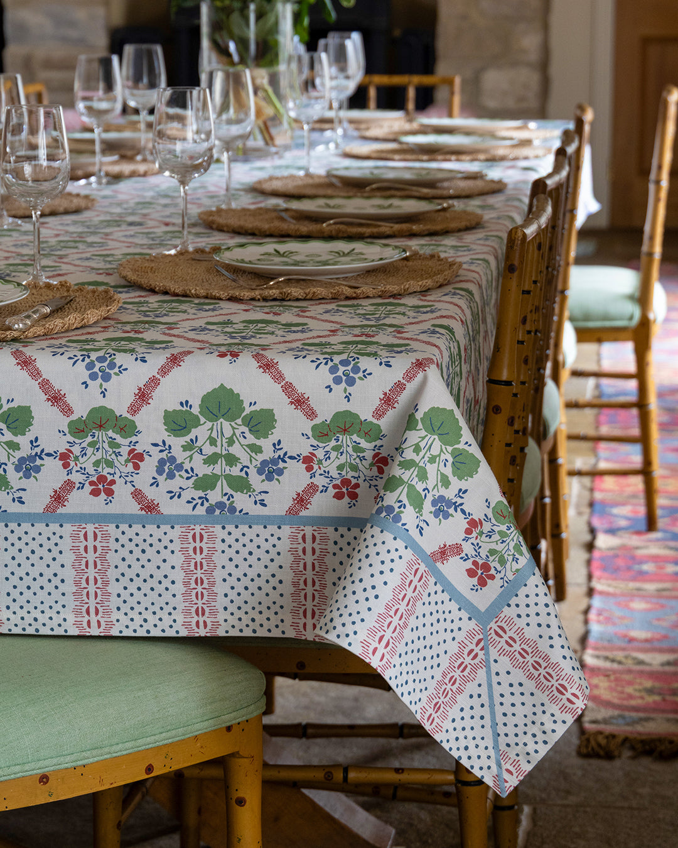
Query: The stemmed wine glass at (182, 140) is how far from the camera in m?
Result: 1.96 m
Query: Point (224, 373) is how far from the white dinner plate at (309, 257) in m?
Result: 0.39 m
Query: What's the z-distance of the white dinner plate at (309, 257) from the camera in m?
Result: 1.90 m
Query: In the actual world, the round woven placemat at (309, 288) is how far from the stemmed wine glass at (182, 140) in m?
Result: 0.31 m
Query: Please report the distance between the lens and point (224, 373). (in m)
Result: 1.55 m
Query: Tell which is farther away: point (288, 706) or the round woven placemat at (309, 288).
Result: point (288, 706)
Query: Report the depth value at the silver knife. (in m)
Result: 1.65 m
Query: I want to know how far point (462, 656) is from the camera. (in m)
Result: 1.56 m
